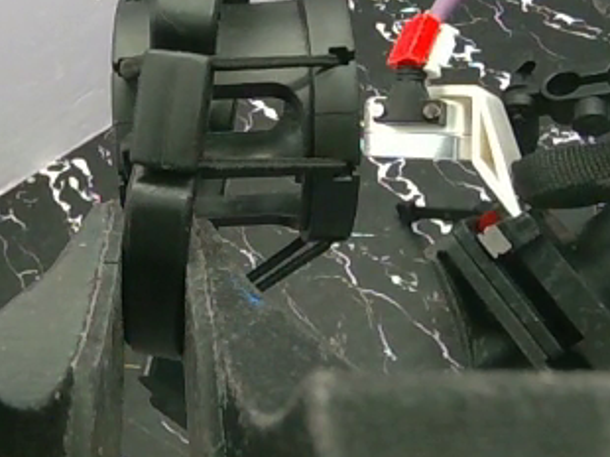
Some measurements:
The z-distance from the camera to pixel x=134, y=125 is 11.5 cm.
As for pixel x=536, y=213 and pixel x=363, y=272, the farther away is pixel x=363, y=272.
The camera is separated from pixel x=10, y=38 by 57.7 cm.
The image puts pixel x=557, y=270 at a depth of 25.8 cm.
